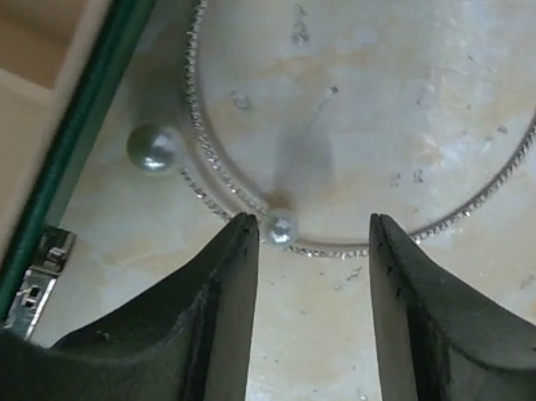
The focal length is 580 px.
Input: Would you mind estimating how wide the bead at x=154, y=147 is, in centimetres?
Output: 1.5 centimetres
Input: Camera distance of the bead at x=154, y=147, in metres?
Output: 0.158 metres
